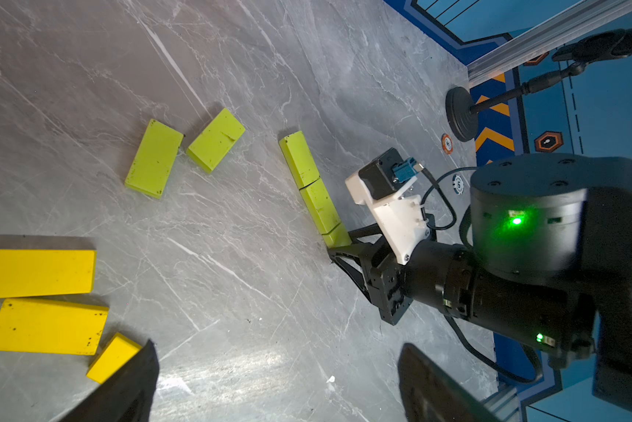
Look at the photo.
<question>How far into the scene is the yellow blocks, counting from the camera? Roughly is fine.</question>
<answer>17 cm.</answer>
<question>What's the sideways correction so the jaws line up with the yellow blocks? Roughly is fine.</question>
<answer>17 cm to the left.</answer>
